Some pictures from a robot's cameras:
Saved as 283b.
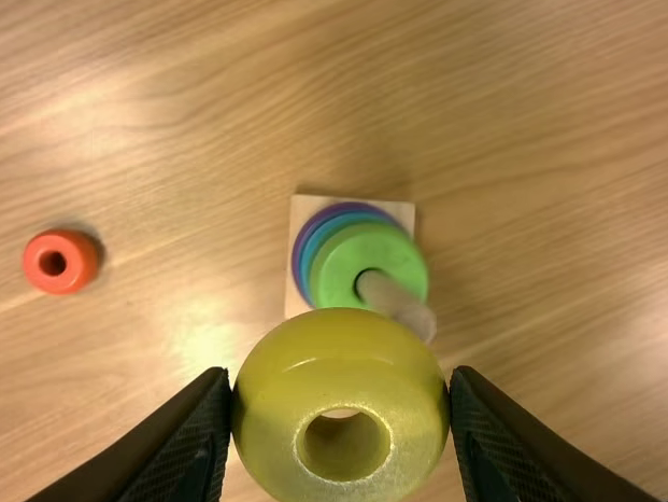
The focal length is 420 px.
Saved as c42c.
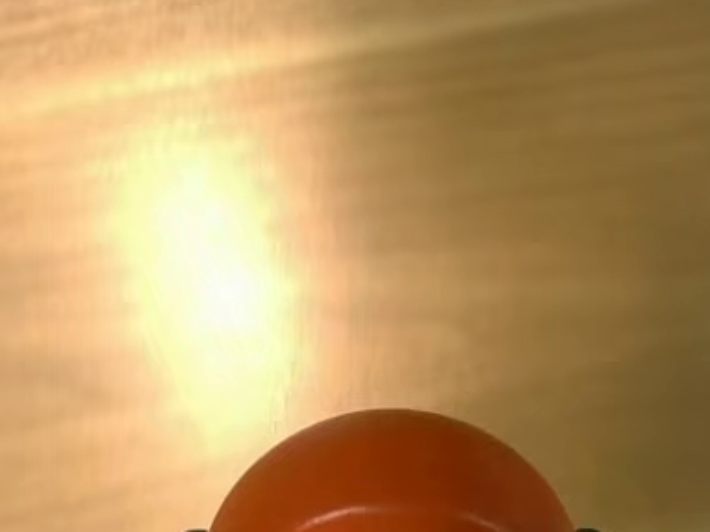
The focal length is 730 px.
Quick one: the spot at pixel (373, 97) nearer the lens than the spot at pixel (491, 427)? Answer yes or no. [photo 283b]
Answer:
no
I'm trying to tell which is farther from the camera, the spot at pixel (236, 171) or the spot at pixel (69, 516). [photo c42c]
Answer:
spot at pixel (69, 516)
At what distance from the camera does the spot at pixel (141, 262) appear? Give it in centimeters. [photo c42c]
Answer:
18.6
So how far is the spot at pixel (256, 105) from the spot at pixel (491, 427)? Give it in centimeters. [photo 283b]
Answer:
26.8
